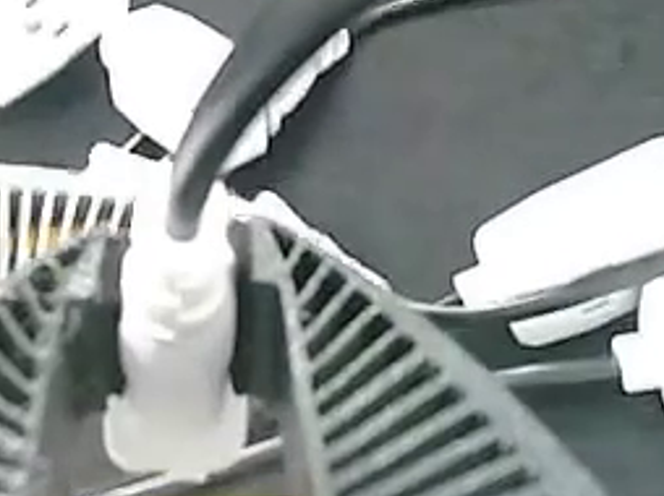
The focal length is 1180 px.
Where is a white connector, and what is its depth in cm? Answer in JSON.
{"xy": [176, 424], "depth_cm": 12.6}
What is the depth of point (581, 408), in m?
0.259
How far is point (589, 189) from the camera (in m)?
0.264
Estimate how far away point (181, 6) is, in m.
0.374
